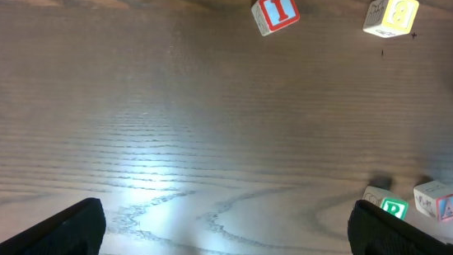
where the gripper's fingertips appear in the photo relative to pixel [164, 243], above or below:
Above
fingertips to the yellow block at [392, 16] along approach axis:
7 in
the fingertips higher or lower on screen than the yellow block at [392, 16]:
Lower
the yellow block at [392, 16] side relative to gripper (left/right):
Right
